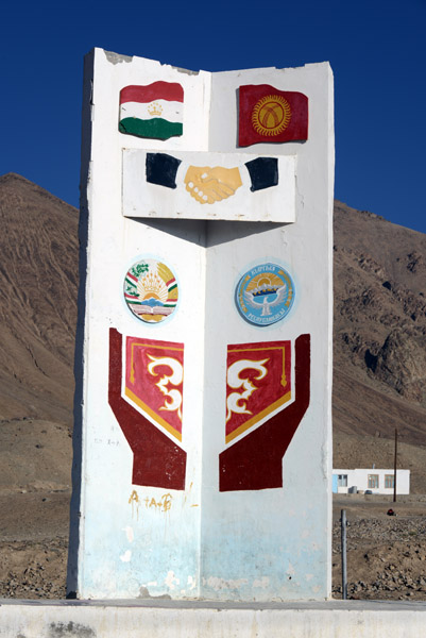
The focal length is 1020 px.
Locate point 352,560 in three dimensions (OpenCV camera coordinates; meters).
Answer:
(3.27, 5.67, 23.94)

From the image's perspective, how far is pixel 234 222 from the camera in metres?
12.2

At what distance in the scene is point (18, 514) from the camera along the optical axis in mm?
40719

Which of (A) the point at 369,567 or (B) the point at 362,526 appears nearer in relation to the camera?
(A) the point at 369,567

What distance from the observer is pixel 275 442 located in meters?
11.7

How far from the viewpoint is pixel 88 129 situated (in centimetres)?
1168

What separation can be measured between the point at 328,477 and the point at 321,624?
195cm

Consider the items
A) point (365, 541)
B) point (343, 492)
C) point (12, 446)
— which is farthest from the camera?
point (343, 492)

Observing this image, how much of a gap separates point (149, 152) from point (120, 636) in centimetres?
547

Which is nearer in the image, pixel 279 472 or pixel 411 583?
pixel 279 472

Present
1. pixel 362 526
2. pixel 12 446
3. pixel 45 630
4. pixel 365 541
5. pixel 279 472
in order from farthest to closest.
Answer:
pixel 12 446 → pixel 362 526 → pixel 365 541 → pixel 279 472 → pixel 45 630

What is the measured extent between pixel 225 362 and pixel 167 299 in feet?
3.33

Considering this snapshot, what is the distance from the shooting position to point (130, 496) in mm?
11336

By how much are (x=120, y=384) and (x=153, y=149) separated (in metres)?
2.78

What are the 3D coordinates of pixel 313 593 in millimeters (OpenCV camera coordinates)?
(1118, 3042, 11297)

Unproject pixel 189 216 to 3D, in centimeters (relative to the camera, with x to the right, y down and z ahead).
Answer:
(-27, -120, 1195)

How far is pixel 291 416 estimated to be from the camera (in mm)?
11672

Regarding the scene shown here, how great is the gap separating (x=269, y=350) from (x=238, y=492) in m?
1.68

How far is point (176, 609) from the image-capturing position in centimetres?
954

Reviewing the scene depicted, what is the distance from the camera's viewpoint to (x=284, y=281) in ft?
39.3

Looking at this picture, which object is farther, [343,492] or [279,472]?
[343,492]

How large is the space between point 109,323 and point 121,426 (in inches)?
45.8

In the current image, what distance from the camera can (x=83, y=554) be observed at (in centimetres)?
1091
